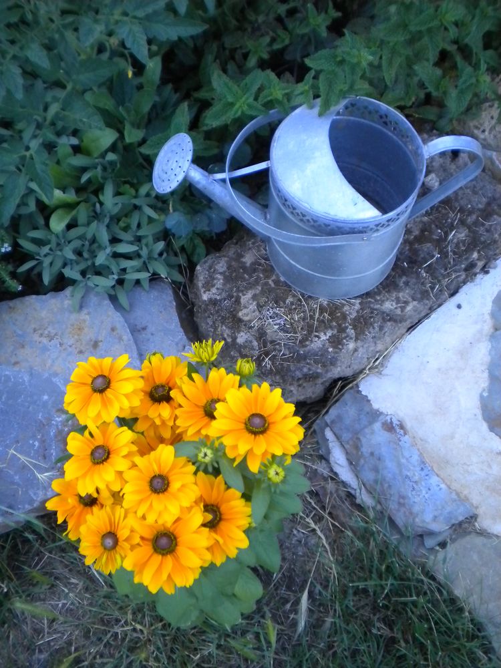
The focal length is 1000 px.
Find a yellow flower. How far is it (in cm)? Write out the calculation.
Pixel: (256, 425)
Opposite edges: (214, 414), (302, 435)
Size in pixels = sqrt((302 - 214)^2 + (435 - 414)^2) = 90 px
Actual size ≈ 8.9 cm
Depth = focal length * actual size / size in pixels = 1000 * 8.9 / 90 = 98.9 cm
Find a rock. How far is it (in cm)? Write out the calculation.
Pixel: (391, 467)
Opposite edges: (334, 405), (447, 528)
Size in pixels = sqrt((447 - 334)^2 + (528 - 405)^2) = 167 px
Actual size ≈ 23.0 cm
Depth = focal length * actual size / size in pixels = 1000 * 23.0 / 167 = 137.7 cm
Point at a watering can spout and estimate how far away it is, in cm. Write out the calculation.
Pixel: (202, 180)
Opposite edges: (158, 153), (265, 219)
Size in pixels = sqrt((265 - 158)^2 + (219 - 153)^2) = 126 px
Actual size ≈ 15.6 cm
Depth = focal length * actual size / size in pixels = 1000 * 15.6 / 126 = 123.8 cm
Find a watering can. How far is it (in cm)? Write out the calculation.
Pixel: (329, 190)
Opposite edges: (155, 190), (481, 168)
Size in pixels = sqrt((481 - 155)^2 + (190 - 168)^2) = 327 px
Actual size ≈ 42.0 cm
Depth = focal length * actual size / size in pixels = 1000 * 42.0 / 327 = 128.4 cm
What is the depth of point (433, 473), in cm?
135.8
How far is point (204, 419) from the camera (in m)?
1.02
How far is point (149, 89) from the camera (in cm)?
136.1
